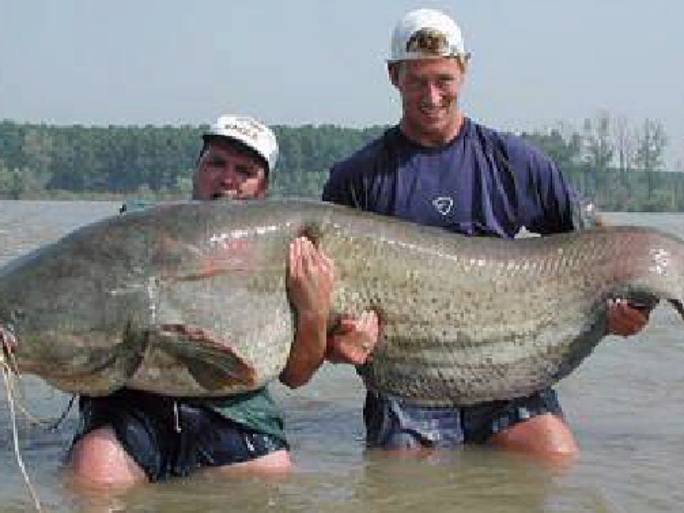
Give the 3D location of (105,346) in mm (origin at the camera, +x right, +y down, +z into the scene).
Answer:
(-889, 337, 4116)

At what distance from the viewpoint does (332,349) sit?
4485mm

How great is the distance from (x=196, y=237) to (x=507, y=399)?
5.77ft

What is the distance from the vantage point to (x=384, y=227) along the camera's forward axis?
456cm

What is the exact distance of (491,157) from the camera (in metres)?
5.20

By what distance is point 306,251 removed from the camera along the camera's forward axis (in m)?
4.36

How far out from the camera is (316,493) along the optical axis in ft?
14.8

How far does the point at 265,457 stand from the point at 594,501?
1.42 m

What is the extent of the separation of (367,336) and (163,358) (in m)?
0.82

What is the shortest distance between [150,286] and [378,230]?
3.23 feet

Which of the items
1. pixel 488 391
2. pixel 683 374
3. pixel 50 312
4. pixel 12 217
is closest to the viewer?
pixel 50 312

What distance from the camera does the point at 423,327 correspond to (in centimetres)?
460

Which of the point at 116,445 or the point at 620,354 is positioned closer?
the point at 116,445

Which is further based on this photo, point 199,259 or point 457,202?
point 457,202

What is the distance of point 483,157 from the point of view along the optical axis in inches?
205

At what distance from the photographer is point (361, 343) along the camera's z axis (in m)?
4.44

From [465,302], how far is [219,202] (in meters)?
1.12

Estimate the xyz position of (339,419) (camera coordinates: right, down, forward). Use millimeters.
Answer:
(-16, 950, 6392)

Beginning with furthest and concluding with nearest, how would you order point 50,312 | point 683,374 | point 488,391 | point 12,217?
point 12,217
point 683,374
point 488,391
point 50,312

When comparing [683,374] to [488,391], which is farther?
[683,374]

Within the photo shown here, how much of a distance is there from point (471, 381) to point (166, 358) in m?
1.35

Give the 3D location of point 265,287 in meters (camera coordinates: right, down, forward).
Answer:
(-0.30, 0.12, 4.37)

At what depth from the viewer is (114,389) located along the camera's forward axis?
427cm
